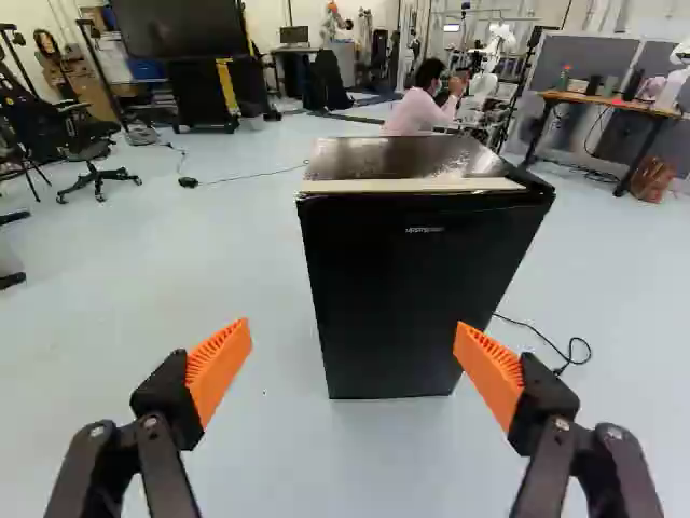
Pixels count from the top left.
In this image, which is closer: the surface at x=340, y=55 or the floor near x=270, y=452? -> floor near x=270, y=452
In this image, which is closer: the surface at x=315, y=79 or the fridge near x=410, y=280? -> fridge near x=410, y=280
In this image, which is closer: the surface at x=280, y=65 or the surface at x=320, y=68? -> surface at x=320, y=68
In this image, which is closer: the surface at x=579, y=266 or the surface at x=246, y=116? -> surface at x=579, y=266
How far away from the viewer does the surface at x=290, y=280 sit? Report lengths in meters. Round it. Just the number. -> 1.4
